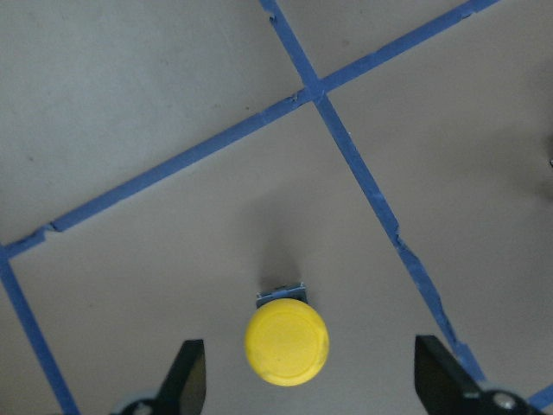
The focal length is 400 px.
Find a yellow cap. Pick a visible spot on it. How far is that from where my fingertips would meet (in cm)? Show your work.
Where the fingertips would meet: pixel (308, 353), depth ~ 16.0 cm
Yellow cap: pixel (287, 335), depth ~ 18.7 cm
Forward = object depth - fingertip depth = 18.7 - 16.0 = 2.7 cm
Right of the fingertips ~ -0.8 cm
Down from the fingertips ~ 0.1 cm
Total distance = sqrt(forward**2 + right**2 + down**2) = sqrt(2.7**2 + (-0.8)**2 + 0.1**2) = 2.8 cm
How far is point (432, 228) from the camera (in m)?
0.26
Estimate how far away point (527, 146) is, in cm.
25.6
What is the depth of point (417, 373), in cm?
14.6
